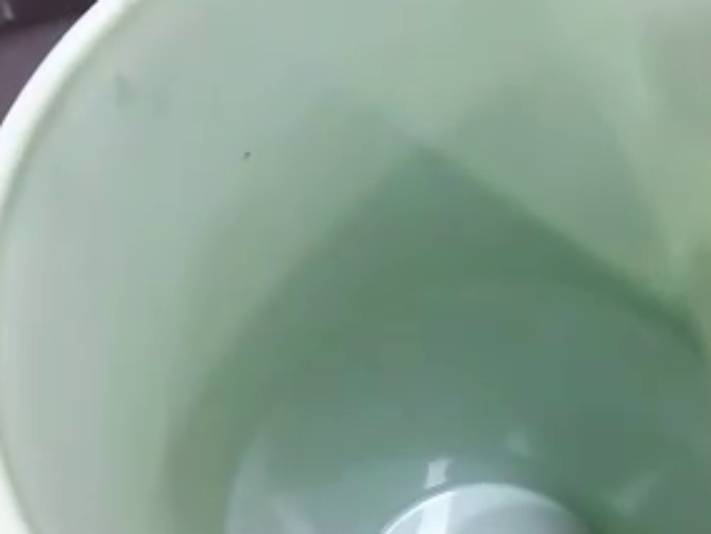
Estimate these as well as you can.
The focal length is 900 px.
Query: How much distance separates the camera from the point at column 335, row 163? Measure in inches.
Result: 5.0 inches
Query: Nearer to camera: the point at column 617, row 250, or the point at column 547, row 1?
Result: the point at column 547, row 1
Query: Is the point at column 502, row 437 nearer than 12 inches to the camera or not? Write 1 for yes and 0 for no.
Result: 1
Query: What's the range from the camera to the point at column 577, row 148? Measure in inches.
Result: 5.0 inches
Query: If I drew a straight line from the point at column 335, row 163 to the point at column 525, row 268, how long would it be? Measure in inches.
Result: 1.4 inches
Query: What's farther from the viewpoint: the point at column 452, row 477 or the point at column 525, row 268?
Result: the point at column 452, row 477
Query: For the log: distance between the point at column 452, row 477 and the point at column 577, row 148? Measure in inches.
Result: 2.9 inches
